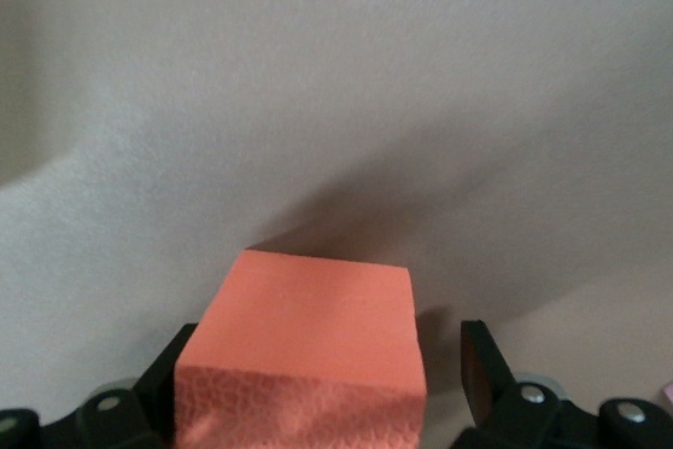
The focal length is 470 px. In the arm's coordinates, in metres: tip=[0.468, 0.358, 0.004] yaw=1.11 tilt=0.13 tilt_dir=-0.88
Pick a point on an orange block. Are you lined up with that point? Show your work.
Orange block: at (300, 357)
Where the gripper would land: (338, 320)
Error right in the image ≈ -0.003 m
Error up in the image ≈ 0.023 m (measured parallel to the ground, though from here the point appears below the landing spot)
Image right, in the arm's axes = (cos(yaw), sin(yaw)) = (cos(1.11), sin(1.11)) = (0.445, 0.896)
Image up, in the arm's axes = (-sin(yaw), cos(yaw)) = (-0.896, 0.445)
Move = error right × image right + error up × image up = -0.003 × (0.445, 0.896) + 0.023 × (-0.896, 0.445) = (-0.022, 0.008) m
New position = tip + move = (0.468, 0.358) + (-0.022, 0.008) = (0.446, 0.366) m
Distance to move = √((-0.022)² + 0.008²) = 0.023 m
Lined up (within 0.02 m)? 0.023 ≥ 0.02, so no
